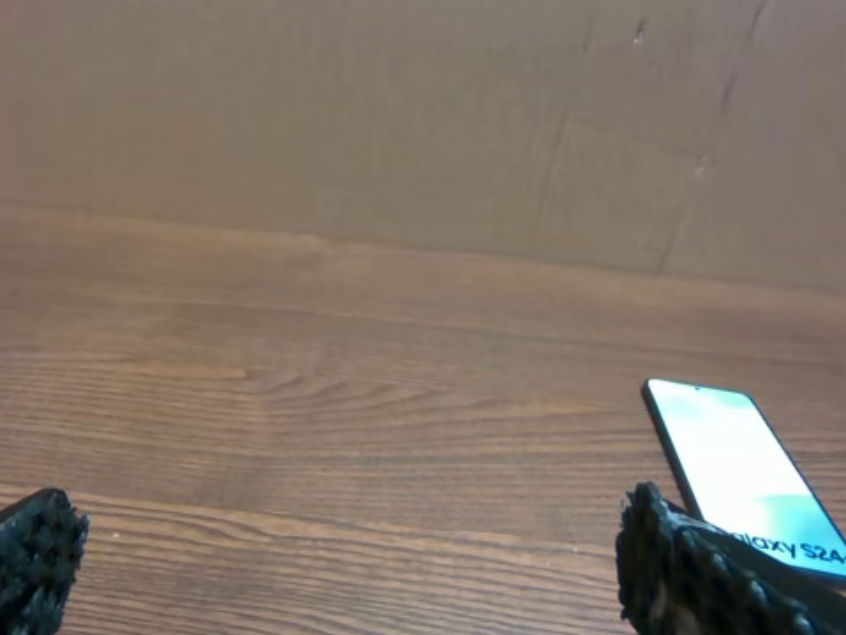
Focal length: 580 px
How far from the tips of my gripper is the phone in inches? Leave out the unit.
13.2
